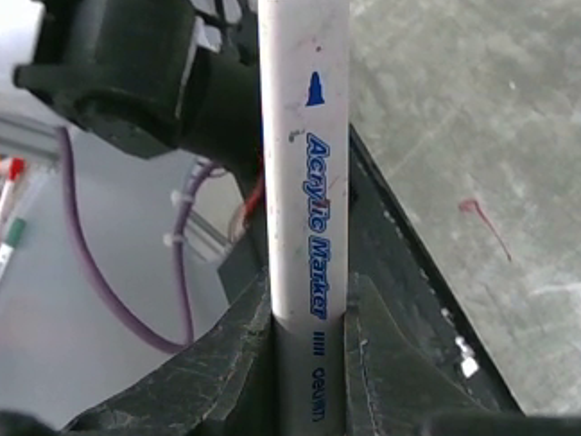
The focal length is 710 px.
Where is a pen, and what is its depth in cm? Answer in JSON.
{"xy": [302, 0], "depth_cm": 9.5}
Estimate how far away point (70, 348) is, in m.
0.588
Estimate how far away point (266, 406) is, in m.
0.107
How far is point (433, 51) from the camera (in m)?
0.369
